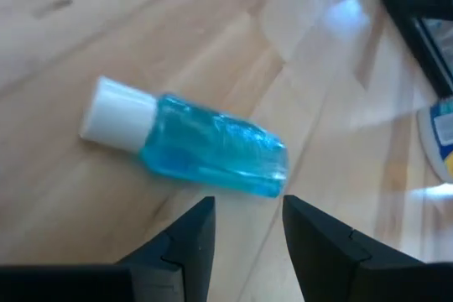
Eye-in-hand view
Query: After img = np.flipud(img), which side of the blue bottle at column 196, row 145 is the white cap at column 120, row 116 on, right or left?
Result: left
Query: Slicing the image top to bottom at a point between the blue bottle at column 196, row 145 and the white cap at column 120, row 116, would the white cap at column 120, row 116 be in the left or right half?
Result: left
